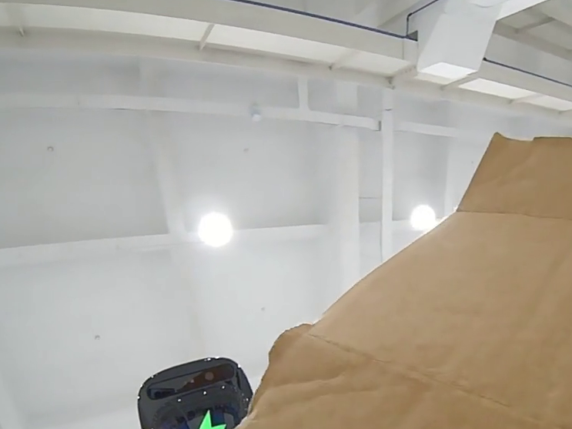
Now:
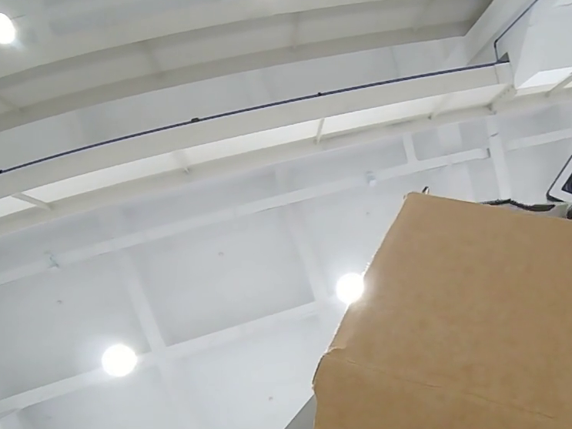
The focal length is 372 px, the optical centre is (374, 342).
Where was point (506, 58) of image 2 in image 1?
[415, 36]
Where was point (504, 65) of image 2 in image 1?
[412, 43]
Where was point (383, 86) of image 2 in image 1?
[290, 11]
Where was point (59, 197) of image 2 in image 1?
out of view
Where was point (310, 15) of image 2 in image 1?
out of view
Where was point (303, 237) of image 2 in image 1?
[160, 154]
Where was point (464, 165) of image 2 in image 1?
[360, 128]
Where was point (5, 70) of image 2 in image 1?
out of view
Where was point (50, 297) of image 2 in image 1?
out of view
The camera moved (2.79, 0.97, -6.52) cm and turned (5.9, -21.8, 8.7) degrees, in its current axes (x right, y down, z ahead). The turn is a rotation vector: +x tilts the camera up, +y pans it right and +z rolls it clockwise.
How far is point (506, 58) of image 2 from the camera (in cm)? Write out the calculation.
In image 1: (415, 36)
Lens distortion: too large to triangulate
Depth by eye ≈ 301.8 cm
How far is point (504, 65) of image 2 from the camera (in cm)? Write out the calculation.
In image 1: (412, 43)
Lens distortion: too large to triangulate
Depth by eye ≈ 300.9 cm
